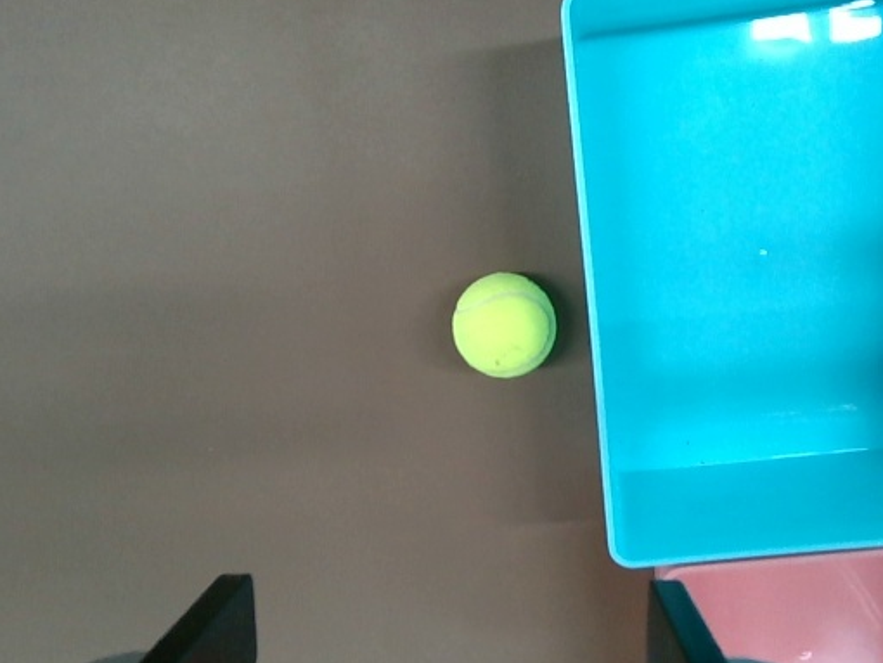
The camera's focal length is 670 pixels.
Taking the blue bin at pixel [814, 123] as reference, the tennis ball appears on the left side in the photo.
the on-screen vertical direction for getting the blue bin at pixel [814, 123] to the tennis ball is down
